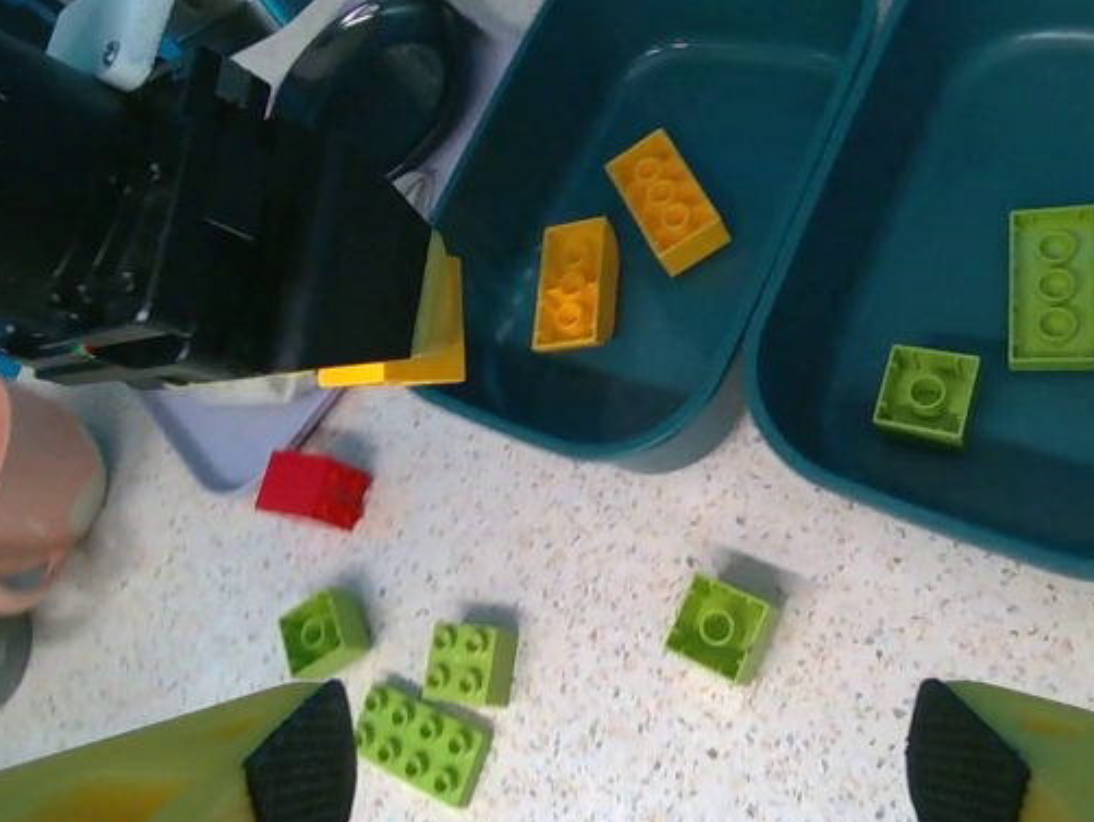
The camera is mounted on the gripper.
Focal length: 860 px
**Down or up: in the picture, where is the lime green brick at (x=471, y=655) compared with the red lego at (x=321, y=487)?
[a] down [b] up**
a

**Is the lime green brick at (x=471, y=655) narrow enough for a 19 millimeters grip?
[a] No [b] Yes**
a

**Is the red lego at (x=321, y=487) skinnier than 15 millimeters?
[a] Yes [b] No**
b

